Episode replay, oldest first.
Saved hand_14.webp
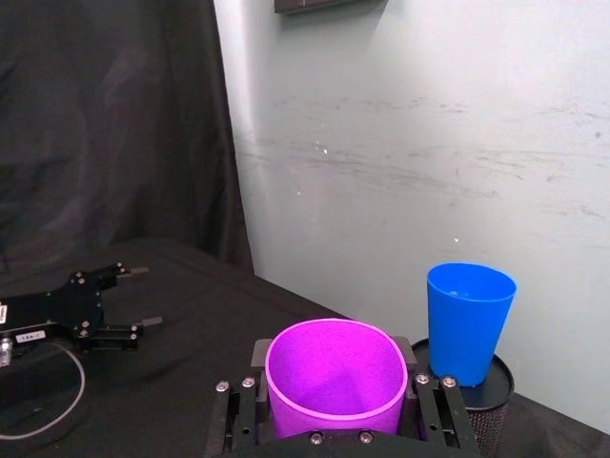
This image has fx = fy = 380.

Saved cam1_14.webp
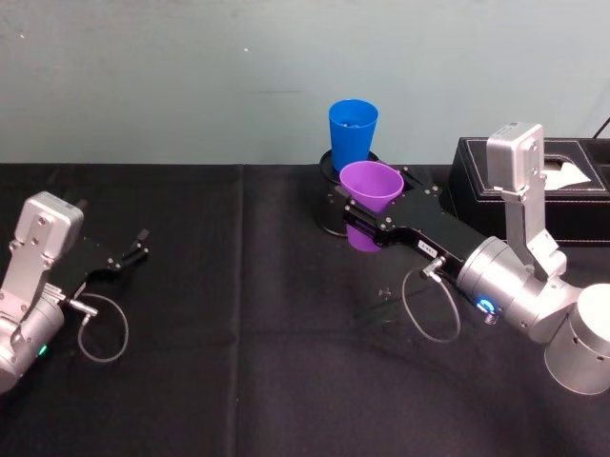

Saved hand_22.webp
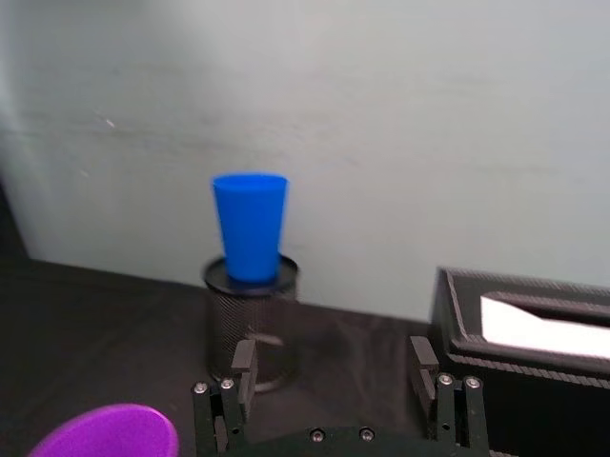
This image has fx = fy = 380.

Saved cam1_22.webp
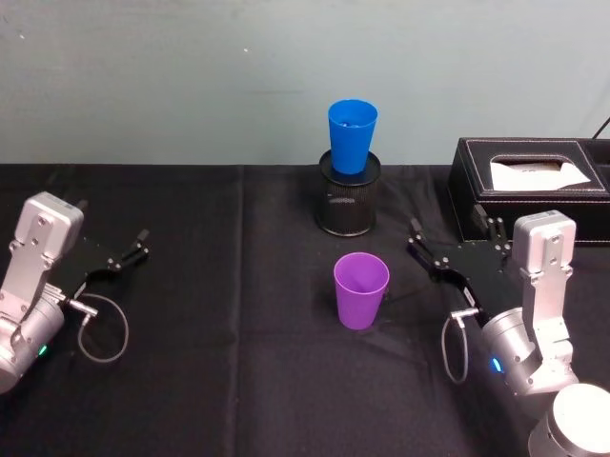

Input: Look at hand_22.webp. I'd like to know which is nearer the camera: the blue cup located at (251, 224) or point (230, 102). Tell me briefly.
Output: The blue cup located at (251, 224), I think.
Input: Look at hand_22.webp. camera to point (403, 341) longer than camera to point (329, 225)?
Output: No.
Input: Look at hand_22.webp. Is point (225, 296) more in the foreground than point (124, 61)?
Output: Yes.
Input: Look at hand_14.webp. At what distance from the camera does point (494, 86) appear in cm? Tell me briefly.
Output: Maybe 60.5 centimetres.
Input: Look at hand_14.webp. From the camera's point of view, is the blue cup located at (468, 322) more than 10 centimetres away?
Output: Yes.
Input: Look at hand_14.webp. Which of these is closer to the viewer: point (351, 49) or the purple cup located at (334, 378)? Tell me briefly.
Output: The purple cup located at (334, 378) is nearer the lens.
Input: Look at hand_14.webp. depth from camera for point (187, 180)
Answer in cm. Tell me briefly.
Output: Looks like 87.5 centimetres.
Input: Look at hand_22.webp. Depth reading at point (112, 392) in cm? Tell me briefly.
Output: It's roughly 31.7 centimetres from the lens.
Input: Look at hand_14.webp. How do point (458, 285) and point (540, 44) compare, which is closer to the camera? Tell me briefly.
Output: Pretty sure it's point (458, 285).
